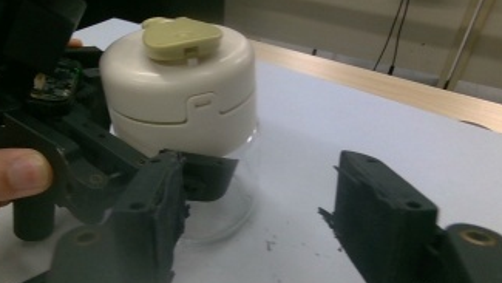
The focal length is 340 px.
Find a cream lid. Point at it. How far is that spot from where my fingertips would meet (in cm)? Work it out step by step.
Where the fingertips would meet: pixel (257, 180), depth ≈ 11.2 cm
Cream lid: pixel (179, 85), depth ≈ 14.3 cm
Forward = object depth - fingertip depth = 14.3 - 11.2 = 3.1 cm
Right of the fingertips ≈ -3.0 cm
Down from the fingertips ≈ -3.8 cm
Straight-line distance = √(forward² + right² + down²) = √(3.1² + (-3.0)² + (-3.8)²) = 5.7 cm
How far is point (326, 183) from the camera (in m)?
0.254
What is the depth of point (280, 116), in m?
0.326
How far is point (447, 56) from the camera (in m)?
1.248
